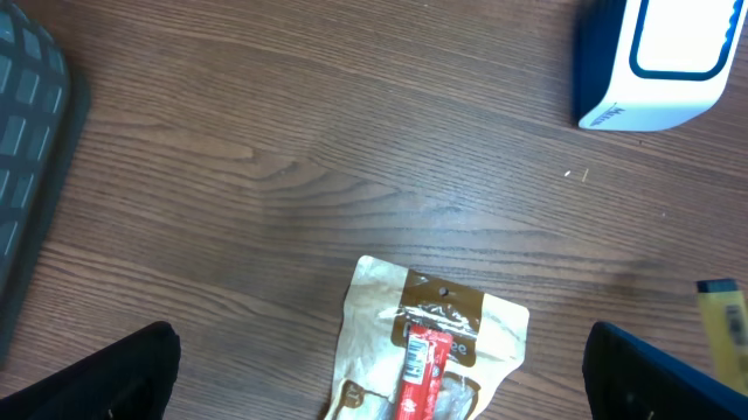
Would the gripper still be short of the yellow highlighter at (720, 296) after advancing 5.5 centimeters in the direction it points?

yes

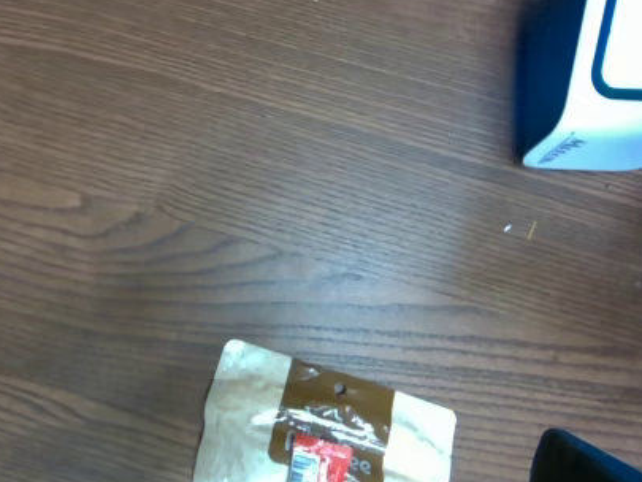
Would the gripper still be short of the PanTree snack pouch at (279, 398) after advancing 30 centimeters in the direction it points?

no

